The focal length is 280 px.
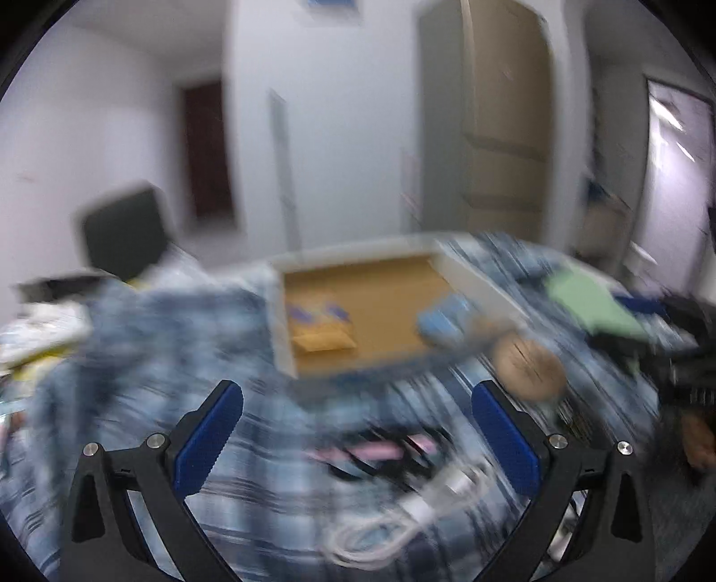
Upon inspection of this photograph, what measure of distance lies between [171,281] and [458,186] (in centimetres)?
109.3

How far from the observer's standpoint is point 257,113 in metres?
1.009

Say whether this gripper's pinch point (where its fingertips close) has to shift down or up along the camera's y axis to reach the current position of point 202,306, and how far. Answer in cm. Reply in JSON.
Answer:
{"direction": "up", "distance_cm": 3.0}

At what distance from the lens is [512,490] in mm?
137

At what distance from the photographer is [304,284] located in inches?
13.78

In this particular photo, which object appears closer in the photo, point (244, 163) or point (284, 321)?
point (284, 321)

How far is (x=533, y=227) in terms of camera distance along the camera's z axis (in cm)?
112.4

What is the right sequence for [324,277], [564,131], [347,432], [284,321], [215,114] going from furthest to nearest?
[215,114] > [564,131] > [324,277] > [284,321] > [347,432]

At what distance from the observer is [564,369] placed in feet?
0.746

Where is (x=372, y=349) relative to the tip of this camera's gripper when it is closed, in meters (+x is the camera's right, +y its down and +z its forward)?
(0.015, 0.012, 0.140)

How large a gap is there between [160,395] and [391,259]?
1.055 ft

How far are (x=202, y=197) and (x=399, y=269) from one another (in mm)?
3967

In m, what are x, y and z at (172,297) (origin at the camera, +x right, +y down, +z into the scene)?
(-0.207, -0.005, 0.256)

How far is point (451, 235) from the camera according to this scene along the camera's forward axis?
3.856 ft

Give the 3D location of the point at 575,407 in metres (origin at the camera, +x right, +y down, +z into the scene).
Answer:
(0.207, 0.100, 0.186)

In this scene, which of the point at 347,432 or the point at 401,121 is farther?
the point at 401,121

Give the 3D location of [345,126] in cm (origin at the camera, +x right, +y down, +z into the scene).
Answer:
(-6.1, -85.9, 115.2)

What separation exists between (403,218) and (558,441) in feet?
5.022

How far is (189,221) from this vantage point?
3.284 meters

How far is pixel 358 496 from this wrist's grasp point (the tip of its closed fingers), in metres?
0.096

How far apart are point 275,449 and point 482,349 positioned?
20.0 cm

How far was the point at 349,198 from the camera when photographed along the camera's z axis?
1353 mm

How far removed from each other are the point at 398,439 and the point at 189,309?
246 millimetres

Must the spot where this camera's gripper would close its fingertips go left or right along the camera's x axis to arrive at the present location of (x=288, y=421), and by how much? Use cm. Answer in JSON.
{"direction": "left", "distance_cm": 5.6}

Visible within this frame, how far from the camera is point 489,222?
1055mm

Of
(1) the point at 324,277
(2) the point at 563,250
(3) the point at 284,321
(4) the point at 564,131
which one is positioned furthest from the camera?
(2) the point at 563,250
